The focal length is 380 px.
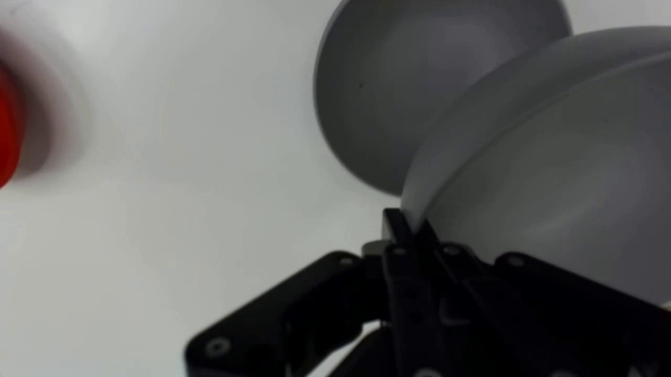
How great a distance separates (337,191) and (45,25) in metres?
0.288

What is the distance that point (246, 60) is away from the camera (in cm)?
33.2

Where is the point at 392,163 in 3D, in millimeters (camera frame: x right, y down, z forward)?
(54, -26, 378)

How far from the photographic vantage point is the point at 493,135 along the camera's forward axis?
113 mm

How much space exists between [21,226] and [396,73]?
0.422 metres

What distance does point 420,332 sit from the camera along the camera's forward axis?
0.270 ft

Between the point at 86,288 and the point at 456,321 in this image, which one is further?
the point at 86,288

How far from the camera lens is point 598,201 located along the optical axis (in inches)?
7.86

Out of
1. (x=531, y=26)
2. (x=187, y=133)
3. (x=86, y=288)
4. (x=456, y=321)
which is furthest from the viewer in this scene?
(x=86, y=288)

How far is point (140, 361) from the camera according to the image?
1.718 ft

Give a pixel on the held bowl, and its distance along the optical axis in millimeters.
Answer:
[565, 173], 195 millimeters

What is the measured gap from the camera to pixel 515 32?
31.9 cm

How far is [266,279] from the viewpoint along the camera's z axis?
0.451 meters

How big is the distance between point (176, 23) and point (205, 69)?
0.134 ft

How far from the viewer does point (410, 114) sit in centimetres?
35.3

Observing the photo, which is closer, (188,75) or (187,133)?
(188,75)

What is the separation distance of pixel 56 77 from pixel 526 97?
1.259 ft

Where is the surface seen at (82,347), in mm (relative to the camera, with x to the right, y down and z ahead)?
(-338, 209, 510)
